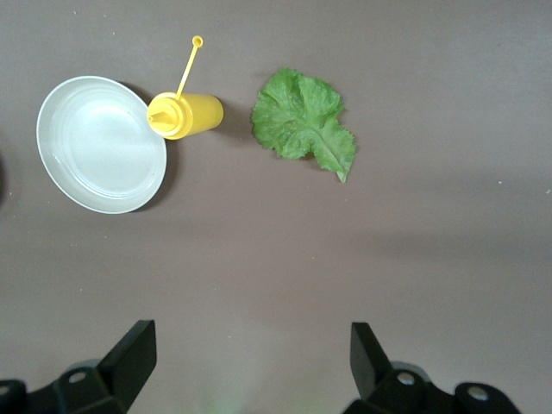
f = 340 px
Operator: Give me the depth of the yellow squeeze bottle.
Robot: Around 33.0 cm.
Operator: Please give the horizontal and the vertical move that line up the jaws with the yellow squeeze bottle.
Robot: 8.6 cm left, 13.1 cm up.
Operator: Does the lettuce lie left or right of the jaws?
Robot: Right.
Operator: How far ahead of the fingertips, along the gripper's axis, is the lettuce?
Robot: Around 29.7 cm.
Operator: The cream-white plate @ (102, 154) closer than 100 cm to the fingertips? (yes/no)
Robot: Yes.
